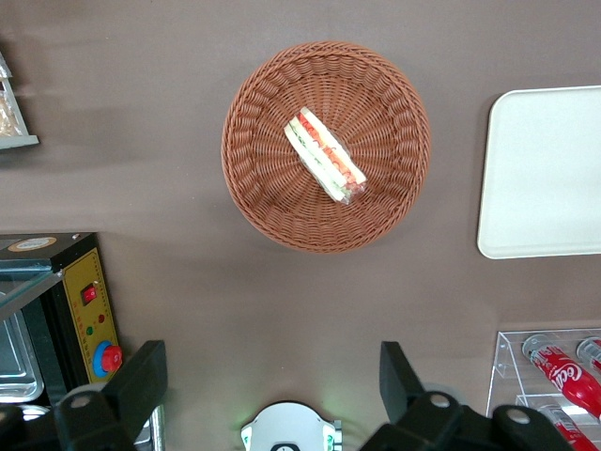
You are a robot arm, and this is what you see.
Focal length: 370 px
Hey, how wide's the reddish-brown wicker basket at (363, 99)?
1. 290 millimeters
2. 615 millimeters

1.

